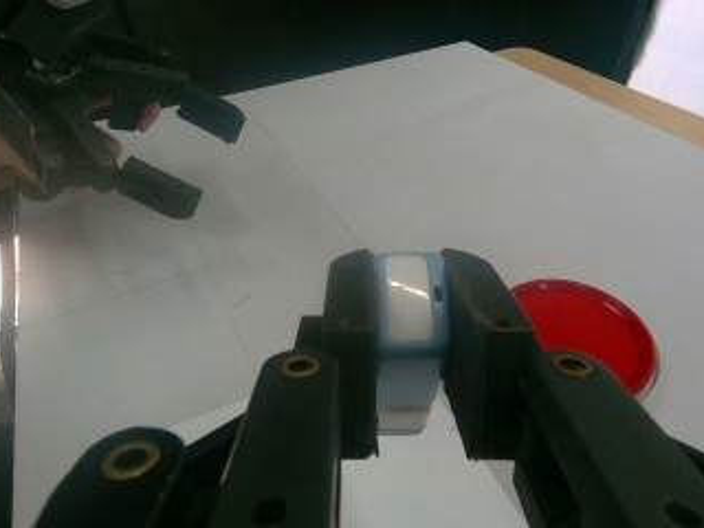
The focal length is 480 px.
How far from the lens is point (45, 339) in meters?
0.261

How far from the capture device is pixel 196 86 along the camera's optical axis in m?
0.301

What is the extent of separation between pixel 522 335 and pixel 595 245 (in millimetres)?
257

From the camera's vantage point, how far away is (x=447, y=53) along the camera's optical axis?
548mm

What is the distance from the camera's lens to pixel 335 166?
1.243 feet

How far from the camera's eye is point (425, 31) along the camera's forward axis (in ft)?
3.872

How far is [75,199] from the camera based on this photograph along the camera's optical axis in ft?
1.180

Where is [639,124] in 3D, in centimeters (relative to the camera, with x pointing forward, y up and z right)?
(40.9, 12.2, 25.1)

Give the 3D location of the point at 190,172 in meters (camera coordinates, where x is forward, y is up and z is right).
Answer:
(0.380, 0.072, -0.127)

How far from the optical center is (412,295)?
0.301 feet

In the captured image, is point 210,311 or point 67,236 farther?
point 67,236

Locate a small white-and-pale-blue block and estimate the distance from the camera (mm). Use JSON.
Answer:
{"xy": [405, 298], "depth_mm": 91}

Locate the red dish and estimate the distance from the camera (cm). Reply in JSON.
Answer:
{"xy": [586, 324], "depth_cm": 23.3}

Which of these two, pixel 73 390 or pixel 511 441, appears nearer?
pixel 511 441

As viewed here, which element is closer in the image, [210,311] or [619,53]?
[210,311]

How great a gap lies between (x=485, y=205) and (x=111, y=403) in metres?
0.256

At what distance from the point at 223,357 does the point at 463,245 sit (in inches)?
6.27

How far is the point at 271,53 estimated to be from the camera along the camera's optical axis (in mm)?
1114

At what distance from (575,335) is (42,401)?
26.0cm
